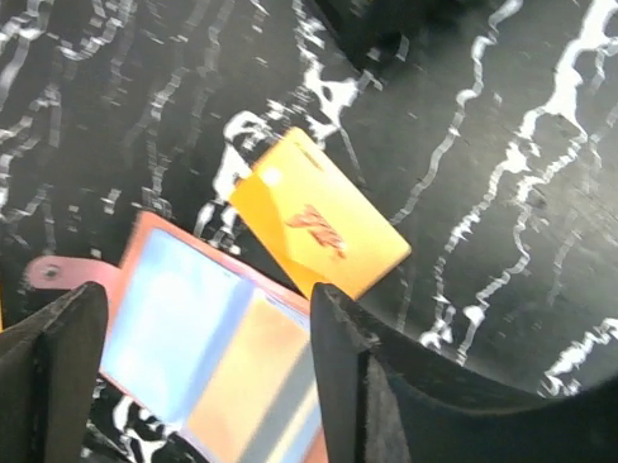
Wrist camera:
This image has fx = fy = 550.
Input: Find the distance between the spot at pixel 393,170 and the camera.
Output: 10.6 inches
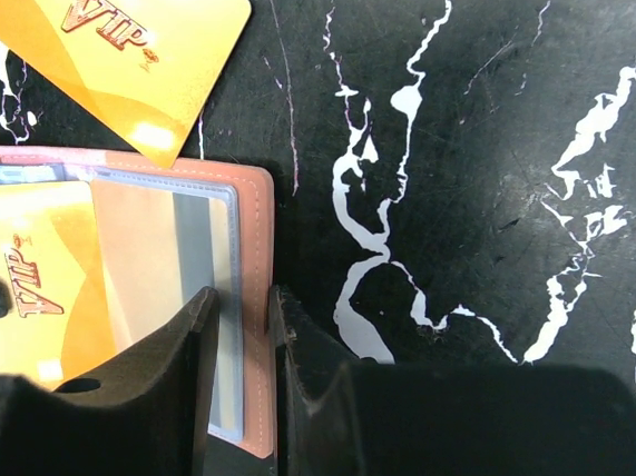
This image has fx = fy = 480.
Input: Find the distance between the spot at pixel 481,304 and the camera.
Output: 5.3 inches
